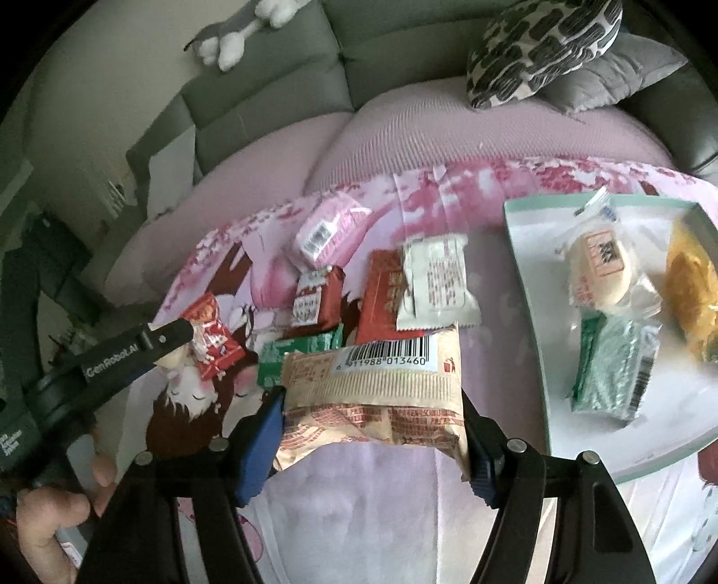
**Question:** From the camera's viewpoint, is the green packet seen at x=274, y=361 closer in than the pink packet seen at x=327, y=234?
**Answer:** yes

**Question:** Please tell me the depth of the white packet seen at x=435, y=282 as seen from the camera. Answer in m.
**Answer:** Seen from the camera, the white packet seen at x=435, y=282 lies at a depth of 0.205 m.

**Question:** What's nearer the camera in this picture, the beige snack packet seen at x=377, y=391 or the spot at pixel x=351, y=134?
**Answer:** Comparing how far the beige snack packet seen at x=377, y=391 and the spot at pixel x=351, y=134 are from the camera, the nearer is the beige snack packet seen at x=377, y=391.

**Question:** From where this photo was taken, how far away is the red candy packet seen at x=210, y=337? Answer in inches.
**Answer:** From where the picture was taken, the red candy packet seen at x=210, y=337 is about 10.4 in away.

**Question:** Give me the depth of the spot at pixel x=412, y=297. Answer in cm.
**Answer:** The distance from the camera to the spot at pixel x=412, y=297 is 20.9 cm.

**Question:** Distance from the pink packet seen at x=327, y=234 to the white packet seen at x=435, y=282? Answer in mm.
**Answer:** The estimated distance from the pink packet seen at x=327, y=234 to the white packet seen at x=435, y=282 is 135 mm.

